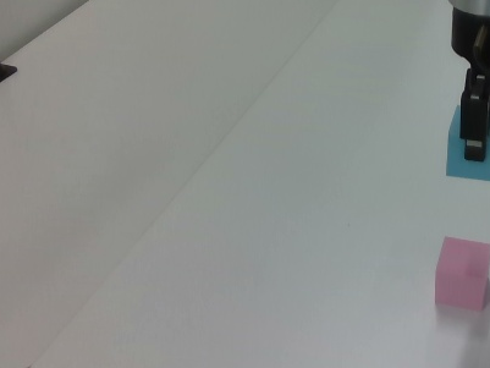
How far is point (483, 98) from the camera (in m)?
0.737
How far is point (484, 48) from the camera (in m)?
0.736
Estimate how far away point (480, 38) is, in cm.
73.1
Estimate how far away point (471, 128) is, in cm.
77.7
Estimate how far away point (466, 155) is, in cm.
82.1
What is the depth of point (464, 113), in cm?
75.3
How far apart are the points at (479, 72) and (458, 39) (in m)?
0.039
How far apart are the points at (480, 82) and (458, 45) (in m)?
0.043
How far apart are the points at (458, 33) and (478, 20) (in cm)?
2.3
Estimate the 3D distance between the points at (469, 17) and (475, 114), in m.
0.097
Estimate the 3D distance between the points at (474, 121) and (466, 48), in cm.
7.4
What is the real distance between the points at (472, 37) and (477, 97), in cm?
5.9
